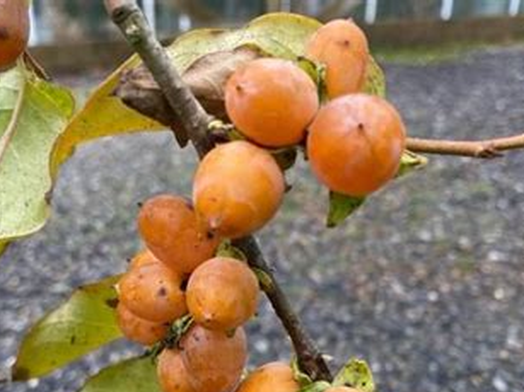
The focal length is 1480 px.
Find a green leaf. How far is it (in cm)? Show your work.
Pixel: (186, 55)
Opposite edges: (60, 137), (320, 24)
Apparent span = sqrt((320 - 60)^2 + (137 - 24)^2) = 283 px
Real span: about 6.0 cm
Depth = focal length * real span / apparent span = 1480 * 6.0 / 283 = 31.4 cm
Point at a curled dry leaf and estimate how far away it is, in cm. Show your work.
Pixel: (195, 80)
Opposite edges: (127, 104), (267, 55)
Apparent span = sqrt((267 - 127)^2 + (104 - 55)^2) = 148 px
Real span: about 2.9 cm
Depth = focal length * real span / apparent span = 1480 * 2.9 / 148 = 29.0 cm
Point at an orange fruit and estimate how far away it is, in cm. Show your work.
Pixel: (355, 144)
Opposite edges: (331, 190), (379, 98)
Apparent span = sqrt((379 - 331)^2 + (190 - 98)^2) = 104 px
Real span: about 1.9 cm
Depth = focal length * real span / apparent span = 1480 * 1.9 / 104 = 27.0 cm
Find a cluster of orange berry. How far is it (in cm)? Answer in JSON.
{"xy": [226, 282], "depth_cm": 28.3}
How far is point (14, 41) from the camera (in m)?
0.298
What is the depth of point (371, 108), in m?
0.269
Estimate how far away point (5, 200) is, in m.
0.317
